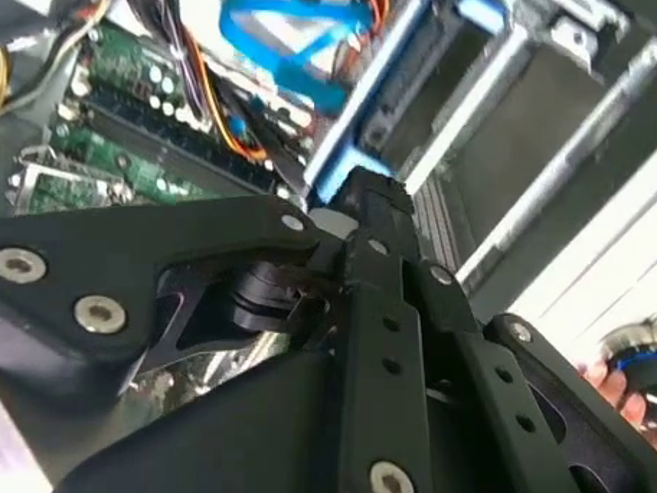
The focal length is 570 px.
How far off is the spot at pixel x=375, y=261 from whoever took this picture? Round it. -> About 11 centimetres from the camera.
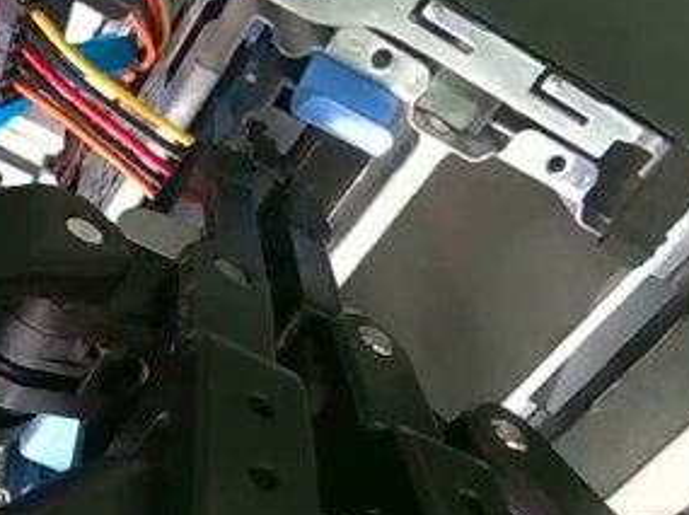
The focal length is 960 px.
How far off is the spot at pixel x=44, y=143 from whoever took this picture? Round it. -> About 31 centimetres from the camera.
